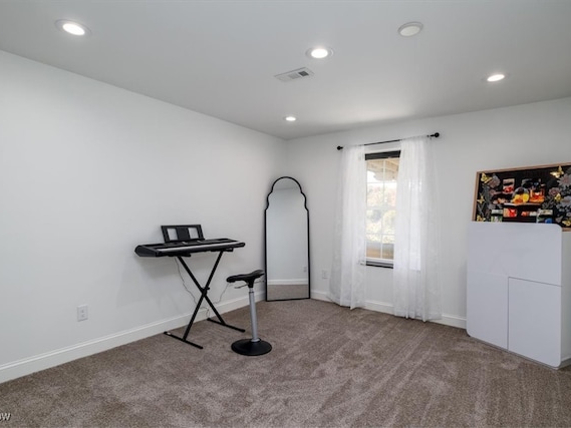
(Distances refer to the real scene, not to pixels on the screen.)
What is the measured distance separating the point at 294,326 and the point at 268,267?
123cm

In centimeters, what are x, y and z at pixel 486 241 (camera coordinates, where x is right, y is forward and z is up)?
(194, 327, -26)

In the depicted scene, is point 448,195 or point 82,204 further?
point 448,195

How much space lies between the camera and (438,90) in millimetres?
3062

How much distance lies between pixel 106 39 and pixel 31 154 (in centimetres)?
109

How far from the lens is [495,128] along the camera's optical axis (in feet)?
11.7

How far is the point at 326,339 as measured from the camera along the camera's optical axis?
3.31m

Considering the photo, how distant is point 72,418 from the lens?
1.99 m

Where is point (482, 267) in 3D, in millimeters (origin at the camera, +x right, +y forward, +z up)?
(1919, 3292, -520)

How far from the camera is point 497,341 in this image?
3142mm

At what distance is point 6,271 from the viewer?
236 centimetres

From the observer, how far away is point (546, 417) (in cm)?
212

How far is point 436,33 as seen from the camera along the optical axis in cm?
208

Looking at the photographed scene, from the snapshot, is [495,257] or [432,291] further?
[432,291]

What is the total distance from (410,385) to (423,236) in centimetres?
189

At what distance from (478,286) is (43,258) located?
389 centimetres

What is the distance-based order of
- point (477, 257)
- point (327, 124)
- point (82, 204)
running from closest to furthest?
point (82, 204) → point (477, 257) → point (327, 124)

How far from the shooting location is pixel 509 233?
309 centimetres

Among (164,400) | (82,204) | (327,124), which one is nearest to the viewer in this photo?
(164,400)

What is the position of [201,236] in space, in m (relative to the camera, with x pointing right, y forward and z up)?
(-0.94, 3.64, -0.24)

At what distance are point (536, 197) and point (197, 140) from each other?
137 inches

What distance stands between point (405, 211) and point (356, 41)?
238 centimetres

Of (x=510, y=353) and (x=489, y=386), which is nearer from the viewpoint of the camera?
(x=489, y=386)
